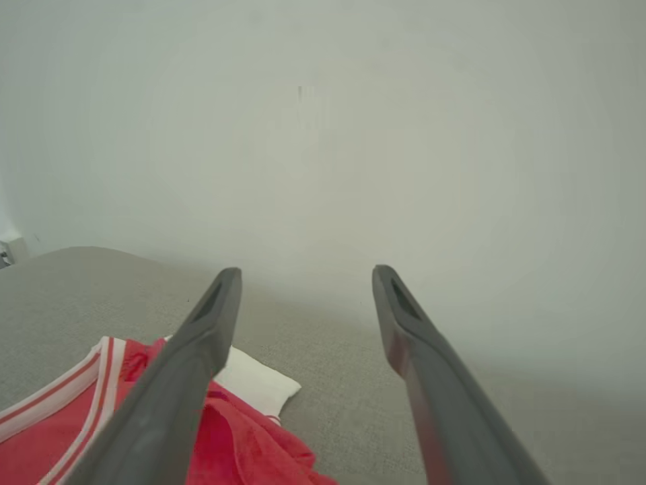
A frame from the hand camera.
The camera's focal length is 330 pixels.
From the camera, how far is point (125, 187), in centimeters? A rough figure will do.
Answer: It's 66 cm away.
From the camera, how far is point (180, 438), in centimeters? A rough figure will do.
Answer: It's 6 cm away.
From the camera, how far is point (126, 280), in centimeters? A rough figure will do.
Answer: It's 45 cm away.
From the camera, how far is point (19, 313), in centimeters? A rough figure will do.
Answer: It's 38 cm away.
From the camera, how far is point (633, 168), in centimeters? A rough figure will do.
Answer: It's 33 cm away.
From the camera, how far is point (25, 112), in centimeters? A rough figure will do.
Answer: It's 72 cm away.
